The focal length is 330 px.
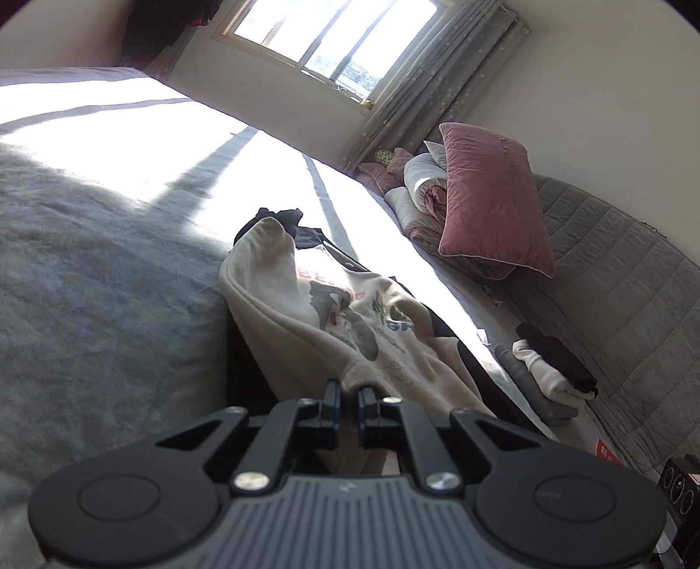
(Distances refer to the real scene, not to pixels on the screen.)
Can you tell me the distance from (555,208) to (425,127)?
1425mm

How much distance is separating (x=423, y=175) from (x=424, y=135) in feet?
4.753

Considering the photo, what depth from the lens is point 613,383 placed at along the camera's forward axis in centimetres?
71.6

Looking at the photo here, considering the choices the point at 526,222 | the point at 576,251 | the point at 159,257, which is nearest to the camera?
the point at 159,257

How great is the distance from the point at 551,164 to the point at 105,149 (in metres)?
1.844

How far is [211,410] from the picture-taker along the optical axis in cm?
17.9

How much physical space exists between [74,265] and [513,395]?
619 millimetres

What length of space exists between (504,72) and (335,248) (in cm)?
274.4

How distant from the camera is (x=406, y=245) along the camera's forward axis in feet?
3.136

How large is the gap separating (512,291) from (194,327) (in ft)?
4.068

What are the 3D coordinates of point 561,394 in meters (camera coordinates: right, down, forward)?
(0.401, 0.159, 0.502)

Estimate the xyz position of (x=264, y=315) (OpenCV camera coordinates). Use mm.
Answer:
(-48, 4, 186)

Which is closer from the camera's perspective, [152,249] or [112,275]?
[112,275]

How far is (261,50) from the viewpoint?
5.911 ft

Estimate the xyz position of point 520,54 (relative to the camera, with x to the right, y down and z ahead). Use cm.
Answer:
(148.4, -218.2, 186.4)

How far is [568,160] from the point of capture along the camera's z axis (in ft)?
4.155

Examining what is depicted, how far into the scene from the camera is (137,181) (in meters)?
0.332

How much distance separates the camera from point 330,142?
90.44 inches

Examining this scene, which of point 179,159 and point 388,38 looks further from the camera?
point 388,38

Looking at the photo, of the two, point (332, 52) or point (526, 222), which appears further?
point (332, 52)

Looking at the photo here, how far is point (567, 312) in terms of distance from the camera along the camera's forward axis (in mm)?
947

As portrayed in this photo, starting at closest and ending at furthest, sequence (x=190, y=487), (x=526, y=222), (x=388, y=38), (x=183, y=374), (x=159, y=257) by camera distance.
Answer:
(x=190, y=487) → (x=183, y=374) → (x=159, y=257) → (x=526, y=222) → (x=388, y=38)

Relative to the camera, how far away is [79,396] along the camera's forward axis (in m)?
0.125
